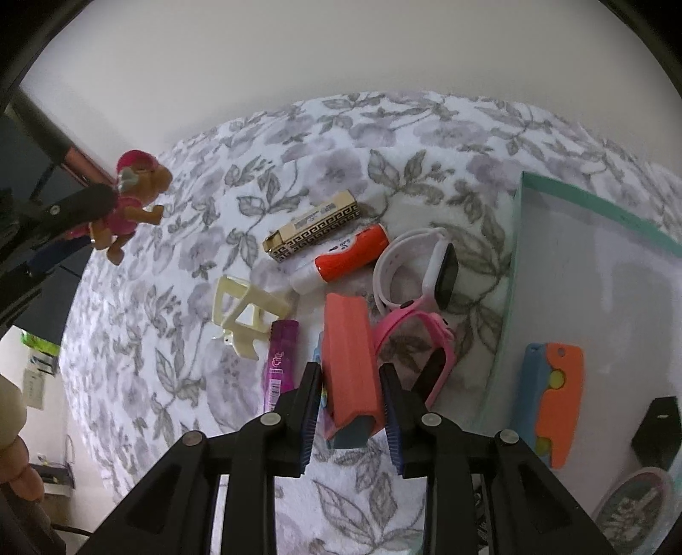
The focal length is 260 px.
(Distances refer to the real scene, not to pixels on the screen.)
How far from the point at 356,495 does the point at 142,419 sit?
241 mm

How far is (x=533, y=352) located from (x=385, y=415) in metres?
0.091

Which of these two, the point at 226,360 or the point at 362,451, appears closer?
the point at 362,451

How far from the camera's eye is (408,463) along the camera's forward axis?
0.064 m

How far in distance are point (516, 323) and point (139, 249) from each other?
48.7 cm

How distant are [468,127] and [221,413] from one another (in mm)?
352

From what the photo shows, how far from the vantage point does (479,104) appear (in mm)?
216

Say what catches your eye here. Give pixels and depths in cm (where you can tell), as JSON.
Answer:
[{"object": "purple lighter", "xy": [279, 359], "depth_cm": 16.8}, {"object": "white watch", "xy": [426, 265]}, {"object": "patterned box", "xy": [316, 226], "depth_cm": 19.4}, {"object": "round tin", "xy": [635, 508]}, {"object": "pink watch", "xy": [426, 342], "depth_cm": 15.5}, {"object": "salmon-red block", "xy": [350, 363], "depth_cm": 10.1}]

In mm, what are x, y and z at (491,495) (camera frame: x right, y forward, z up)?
(41, 50, -55)

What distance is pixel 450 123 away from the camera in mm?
214

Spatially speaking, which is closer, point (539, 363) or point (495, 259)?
point (539, 363)

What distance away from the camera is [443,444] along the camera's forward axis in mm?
64

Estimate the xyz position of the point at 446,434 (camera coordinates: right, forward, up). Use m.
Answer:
(0.031, 0.068, -0.040)

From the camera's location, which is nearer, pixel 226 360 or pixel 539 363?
pixel 539 363

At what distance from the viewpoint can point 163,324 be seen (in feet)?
0.775

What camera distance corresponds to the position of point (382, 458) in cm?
13.7

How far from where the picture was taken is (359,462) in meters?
0.140

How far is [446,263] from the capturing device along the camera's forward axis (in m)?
0.140
